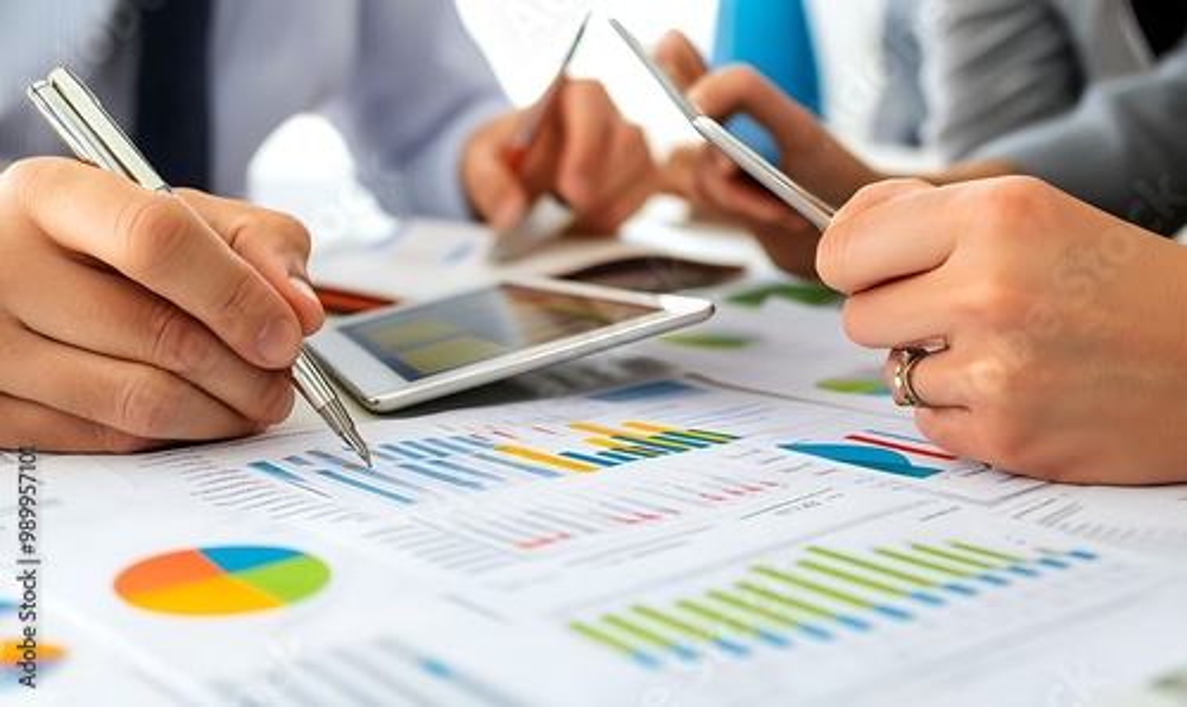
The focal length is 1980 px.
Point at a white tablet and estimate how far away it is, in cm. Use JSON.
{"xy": [487, 335], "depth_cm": 85.7}
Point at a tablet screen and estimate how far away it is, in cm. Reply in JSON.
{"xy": [483, 326], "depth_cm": 87.7}
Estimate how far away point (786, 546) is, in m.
0.640
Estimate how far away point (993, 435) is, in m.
0.705
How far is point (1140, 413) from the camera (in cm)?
69.8
